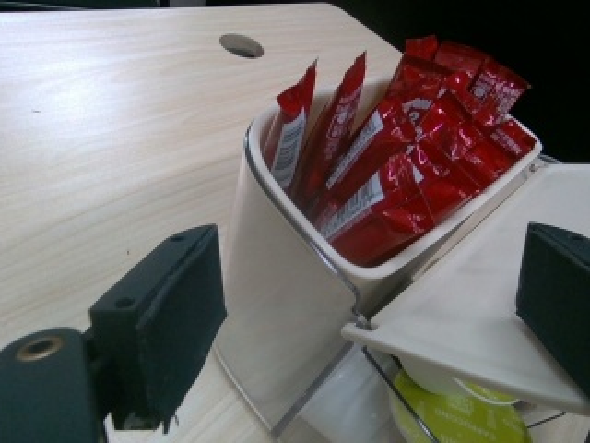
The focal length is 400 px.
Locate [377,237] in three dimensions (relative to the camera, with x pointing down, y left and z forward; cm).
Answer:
(0.5, -2.6, 12.3)

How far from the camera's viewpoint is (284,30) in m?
0.509

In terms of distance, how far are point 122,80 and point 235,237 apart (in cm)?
26.1

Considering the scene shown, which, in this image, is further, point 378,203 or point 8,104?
point 8,104

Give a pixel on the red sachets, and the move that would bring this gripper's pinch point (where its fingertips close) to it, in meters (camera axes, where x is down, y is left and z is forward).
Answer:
[402, 155], offset (-0.028, -0.014, 0.011)

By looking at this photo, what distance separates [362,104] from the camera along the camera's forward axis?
170 millimetres

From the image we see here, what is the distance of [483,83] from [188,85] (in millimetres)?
268

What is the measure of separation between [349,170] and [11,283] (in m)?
0.188

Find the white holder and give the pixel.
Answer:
(281, 277)

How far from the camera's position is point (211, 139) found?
0.336 m

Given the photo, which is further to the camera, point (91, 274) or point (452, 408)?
point (91, 274)

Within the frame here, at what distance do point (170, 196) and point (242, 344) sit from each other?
0.453 ft

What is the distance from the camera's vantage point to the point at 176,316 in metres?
0.076

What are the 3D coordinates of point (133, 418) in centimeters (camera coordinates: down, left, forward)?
(3.3, 2.7, 6.9)

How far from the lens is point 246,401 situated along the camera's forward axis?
212 mm

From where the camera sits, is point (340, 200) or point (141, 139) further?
point (141, 139)

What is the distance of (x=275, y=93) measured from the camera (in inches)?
16.12

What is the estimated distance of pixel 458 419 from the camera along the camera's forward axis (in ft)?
0.458

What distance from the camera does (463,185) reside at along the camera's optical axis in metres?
0.130
